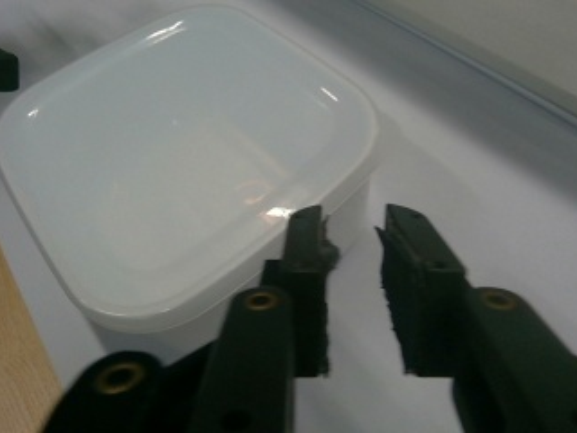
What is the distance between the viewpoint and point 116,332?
0.573 feet

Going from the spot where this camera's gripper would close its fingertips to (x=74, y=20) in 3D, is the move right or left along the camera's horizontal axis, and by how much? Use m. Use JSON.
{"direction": "left", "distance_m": 0.179}

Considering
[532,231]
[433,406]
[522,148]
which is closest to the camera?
[433,406]

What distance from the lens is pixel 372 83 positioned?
0.229 metres

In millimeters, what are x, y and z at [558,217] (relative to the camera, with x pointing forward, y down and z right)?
(169, 0, 123)

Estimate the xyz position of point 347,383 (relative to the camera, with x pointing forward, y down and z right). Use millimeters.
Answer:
(149, 64, 23)

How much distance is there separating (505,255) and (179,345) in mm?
144

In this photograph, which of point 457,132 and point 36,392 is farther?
point 457,132

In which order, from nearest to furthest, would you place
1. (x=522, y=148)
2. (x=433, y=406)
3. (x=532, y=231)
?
(x=433, y=406)
(x=532, y=231)
(x=522, y=148)

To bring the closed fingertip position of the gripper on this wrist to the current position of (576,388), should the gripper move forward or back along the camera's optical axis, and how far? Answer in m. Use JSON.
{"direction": "back", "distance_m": 0.064}

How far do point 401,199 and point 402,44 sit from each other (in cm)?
11.7

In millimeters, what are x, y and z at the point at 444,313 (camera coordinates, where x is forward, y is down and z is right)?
(73, 18, 30)

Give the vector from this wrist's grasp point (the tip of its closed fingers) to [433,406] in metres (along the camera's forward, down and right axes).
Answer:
(0.029, 0.064, 0.035)

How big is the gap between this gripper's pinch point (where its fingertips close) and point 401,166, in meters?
0.099

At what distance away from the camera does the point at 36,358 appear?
17.6 centimetres

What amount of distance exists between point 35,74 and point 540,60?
317 mm

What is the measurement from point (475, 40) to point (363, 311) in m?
0.167

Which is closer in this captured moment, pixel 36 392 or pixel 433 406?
pixel 433 406

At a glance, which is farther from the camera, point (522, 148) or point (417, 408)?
point (522, 148)

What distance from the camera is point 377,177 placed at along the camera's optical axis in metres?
0.195

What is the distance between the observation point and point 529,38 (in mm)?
209

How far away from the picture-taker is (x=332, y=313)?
0.540 feet

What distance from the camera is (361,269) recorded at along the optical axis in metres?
0.171

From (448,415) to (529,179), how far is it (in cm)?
11.6

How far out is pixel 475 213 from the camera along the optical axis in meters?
0.176

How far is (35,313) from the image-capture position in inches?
7.30

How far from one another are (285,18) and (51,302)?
0.736ft
